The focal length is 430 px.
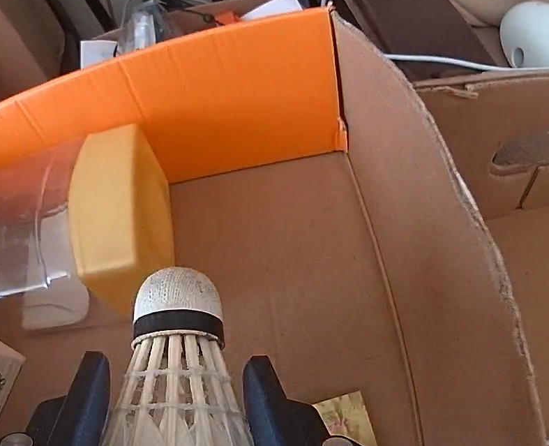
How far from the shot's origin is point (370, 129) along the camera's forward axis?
19.9 centimetres

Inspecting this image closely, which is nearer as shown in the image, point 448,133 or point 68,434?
point 68,434

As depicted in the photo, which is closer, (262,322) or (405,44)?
(262,322)

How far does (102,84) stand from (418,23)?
30.7 cm

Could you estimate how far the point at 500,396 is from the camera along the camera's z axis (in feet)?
0.355

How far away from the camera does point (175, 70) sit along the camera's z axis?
0.195 meters

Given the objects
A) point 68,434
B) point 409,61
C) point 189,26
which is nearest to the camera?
point 68,434

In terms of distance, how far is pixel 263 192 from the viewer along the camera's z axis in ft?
0.809

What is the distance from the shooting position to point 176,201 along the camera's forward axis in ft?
0.821

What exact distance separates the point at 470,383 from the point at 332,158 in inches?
6.20

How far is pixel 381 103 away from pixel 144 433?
6.06 inches

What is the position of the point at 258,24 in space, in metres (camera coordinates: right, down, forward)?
(-0.004, -0.092, 0.185)

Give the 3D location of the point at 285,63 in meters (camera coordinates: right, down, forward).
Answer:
(0.008, -0.078, 0.203)

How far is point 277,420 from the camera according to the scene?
8.8 centimetres

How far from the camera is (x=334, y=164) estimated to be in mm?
251

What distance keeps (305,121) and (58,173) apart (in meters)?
0.134

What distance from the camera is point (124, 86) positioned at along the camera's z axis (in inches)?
7.70

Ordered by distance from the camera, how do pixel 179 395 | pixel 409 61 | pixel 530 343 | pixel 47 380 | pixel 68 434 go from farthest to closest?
pixel 409 61
pixel 530 343
pixel 47 380
pixel 179 395
pixel 68 434

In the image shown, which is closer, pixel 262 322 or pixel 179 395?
pixel 179 395

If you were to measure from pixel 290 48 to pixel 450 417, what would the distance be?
0.174m

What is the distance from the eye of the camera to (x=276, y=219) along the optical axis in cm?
23.6

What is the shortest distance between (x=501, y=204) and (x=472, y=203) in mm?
202

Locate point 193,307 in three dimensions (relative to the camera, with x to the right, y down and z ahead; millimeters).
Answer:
(-22, 23, 115)
